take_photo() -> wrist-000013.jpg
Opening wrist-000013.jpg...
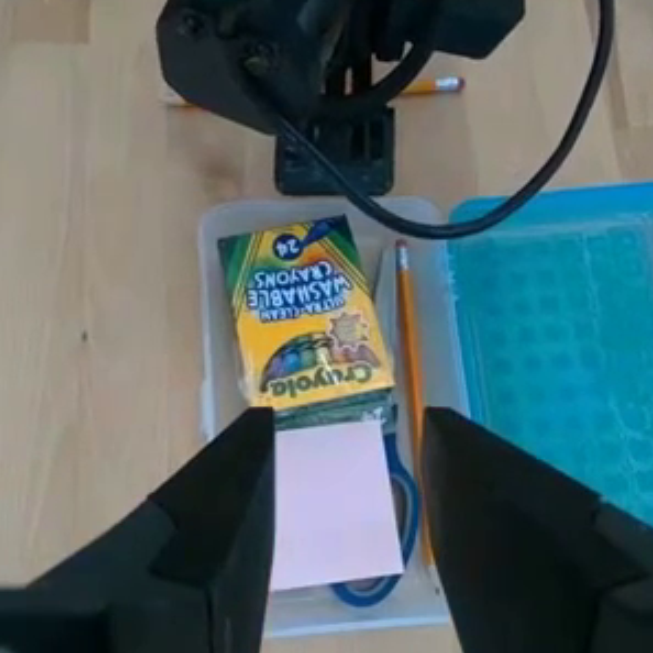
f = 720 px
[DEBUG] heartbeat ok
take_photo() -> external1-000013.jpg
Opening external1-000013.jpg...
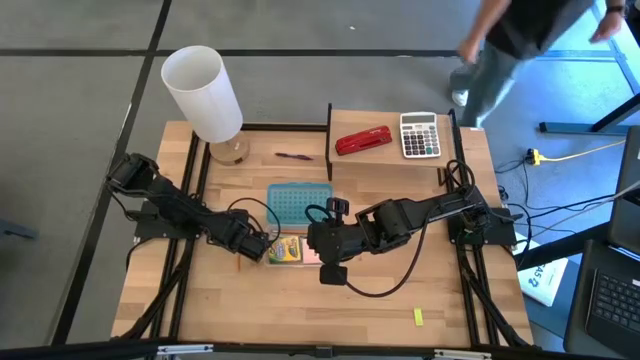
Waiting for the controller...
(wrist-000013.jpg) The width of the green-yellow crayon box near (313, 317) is 7 centimetres.
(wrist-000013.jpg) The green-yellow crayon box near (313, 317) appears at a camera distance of 36 centimetres.
